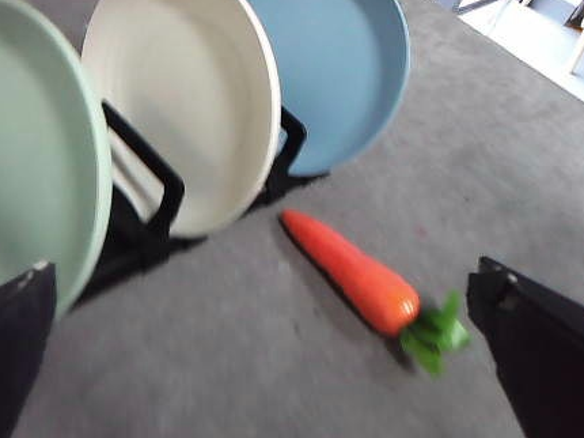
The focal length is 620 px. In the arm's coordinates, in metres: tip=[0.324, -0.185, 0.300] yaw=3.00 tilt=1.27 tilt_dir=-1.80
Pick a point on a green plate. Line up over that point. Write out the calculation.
Green plate: pixel (2, 131)
Spot straight below the gripper: below the image
Offset right in the image ≈ -0.134 m
Offset up in the image ≈ 0.243 m
Image right, in the arm's axes = (cos(yaw), sin(yaw)) = (cos(3.00), sin(3.00)) = (-0.990, 0.141)
Image up, in the arm's axes = (-sin(yaw), cos(yaw)) = (-0.141, -0.990)
Move = offset right * image right + offset up * image up = -0.134 * (-0.990, 0.141) + 0.243 * (-0.141, -0.990) = (0.098, -0.259) m
Goal = tip + move = (0.324, -0.185) + (0.098, -0.259) = (0.422, -0.444) m
Distance to move = sqrt(0.098^2 + (-0.259)^2) = 0.277 m
Lined up before the move (within 0.02 m)? 0.277 >= 0.02, so no
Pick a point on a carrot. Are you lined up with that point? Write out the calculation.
Carrot: pixel (427, 332)
Spot straight below the gripper: below the image
Offset right in the image ≈ 0.191 m
Offset up in the image ≈ 0.195 m
Image right, in the arm's axes = (cos(yaw), sin(yaw)) = (cos(3.00), sin(3.00)) = (-0.990, 0.141)
Image up, in the arm's axes = (-sin(yaw), cos(yaw)) = (-0.141, -0.990)
Move = offset right * image right + offset up * image up = 0.191 * (-0.990, 0.141) + 0.195 * (-0.141, -0.990) = (-0.217, -0.166) m
Goal = tip + move = (0.324, -0.185) + (-0.217, -0.166) = (0.107, -0.351) m
Distance to move = sqrt((-0.217)^2 + (-0.166)^2) = 0.273 m
Lined up (within 0.02 m)? 0.273 >= 0.02, so no
